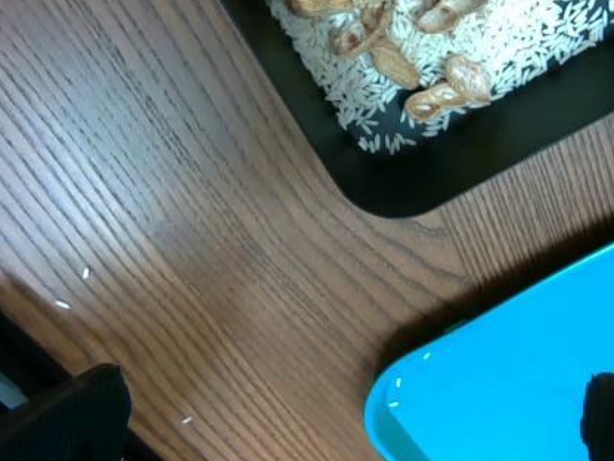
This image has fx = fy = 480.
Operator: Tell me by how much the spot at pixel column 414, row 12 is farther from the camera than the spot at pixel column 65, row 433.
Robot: From the viewpoint, the spot at pixel column 414, row 12 is farther than the spot at pixel column 65, row 433 by approximately 86 mm.
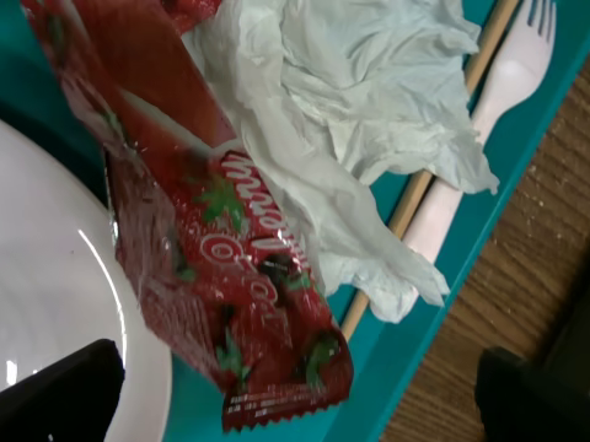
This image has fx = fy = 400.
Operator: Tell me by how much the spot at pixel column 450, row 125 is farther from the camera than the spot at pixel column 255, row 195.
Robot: From the viewpoint, the spot at pixel column 450, row 125 is farther than the spot at pixel column 255, row 195 by approximately 63 mm.
